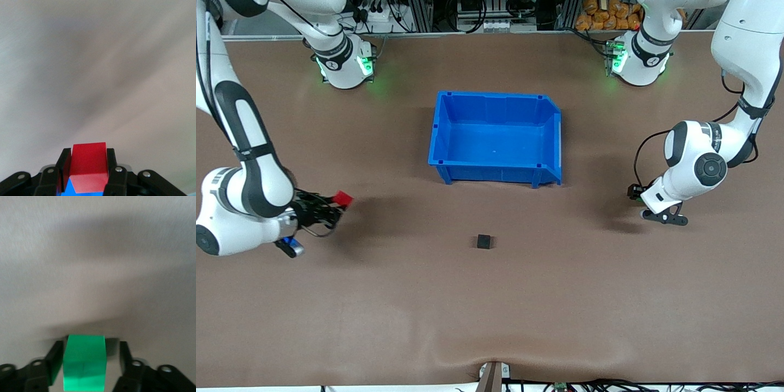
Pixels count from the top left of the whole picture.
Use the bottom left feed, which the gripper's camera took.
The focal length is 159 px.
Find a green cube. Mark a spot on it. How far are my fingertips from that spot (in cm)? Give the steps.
Where the fingertips would meet: pixel (91, 355), depth ≈ 16.4 cm
Green cube: pixel (84, 362), depth ≈ 12.1 cm
Ahead = object depth − fingertip depth = 12.1 − 16.4 = -4.3 cm
Right of the fingertips ≈ -0.3 cm
Down from the fingertips ≈ -1.1 cm
Total distance = √(ahead² + right² + down²) = √((-4.3)² + (-0.3)² + (-1.1)²) = 4.4 cm
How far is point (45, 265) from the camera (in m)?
0.128
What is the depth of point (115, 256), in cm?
12.7
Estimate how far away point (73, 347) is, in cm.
13.5
